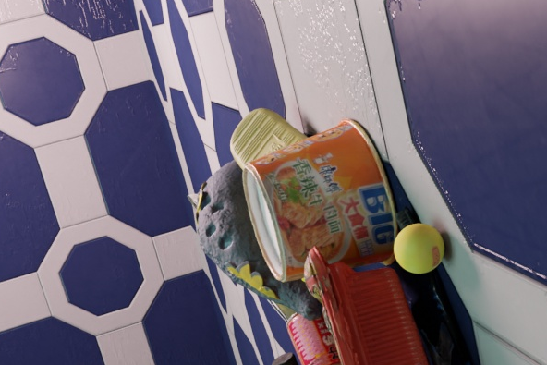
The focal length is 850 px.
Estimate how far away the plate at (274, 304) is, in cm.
123.8
